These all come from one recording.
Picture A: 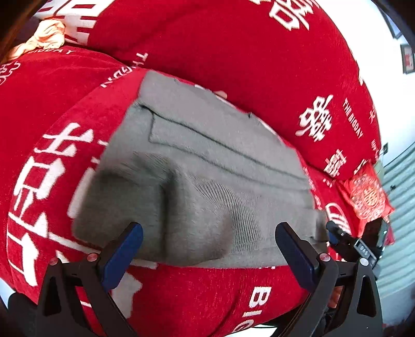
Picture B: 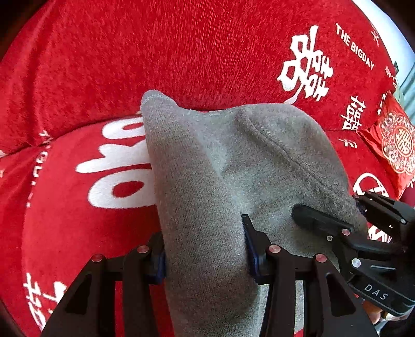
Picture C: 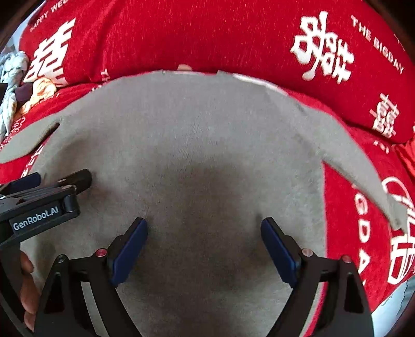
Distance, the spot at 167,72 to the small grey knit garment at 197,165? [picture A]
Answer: 30.6 cm.
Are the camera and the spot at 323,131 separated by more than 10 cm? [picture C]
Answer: Yes.
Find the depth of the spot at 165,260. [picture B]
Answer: 7.5 cm.
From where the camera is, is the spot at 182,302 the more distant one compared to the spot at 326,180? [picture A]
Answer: No.
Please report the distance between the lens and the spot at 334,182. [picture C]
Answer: 15.1 cm.
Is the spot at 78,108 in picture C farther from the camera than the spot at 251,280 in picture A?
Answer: Yes.
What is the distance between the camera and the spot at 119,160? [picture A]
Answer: 14.8 cm.
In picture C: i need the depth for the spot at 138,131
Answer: 17.7 cm.
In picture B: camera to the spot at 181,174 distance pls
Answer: 10.1 cm.
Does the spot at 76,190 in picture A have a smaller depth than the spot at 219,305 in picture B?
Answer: No.
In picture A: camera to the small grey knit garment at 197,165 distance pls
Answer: 20.5 cm.
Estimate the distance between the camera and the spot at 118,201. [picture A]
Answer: 13.1 cm.
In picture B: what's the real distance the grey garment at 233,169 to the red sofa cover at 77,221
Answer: 20.7 cm.
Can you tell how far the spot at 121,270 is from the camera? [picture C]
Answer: 6.4 cm.
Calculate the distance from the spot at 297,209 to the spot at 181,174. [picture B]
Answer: 9.5 cm.
